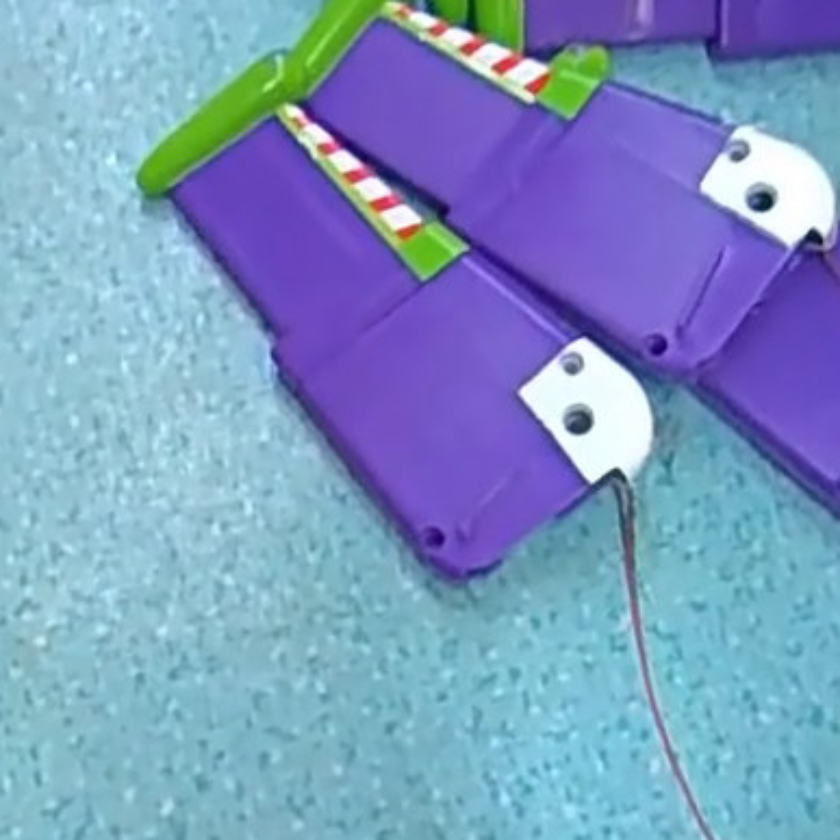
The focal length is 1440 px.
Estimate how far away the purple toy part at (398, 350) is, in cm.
29.9
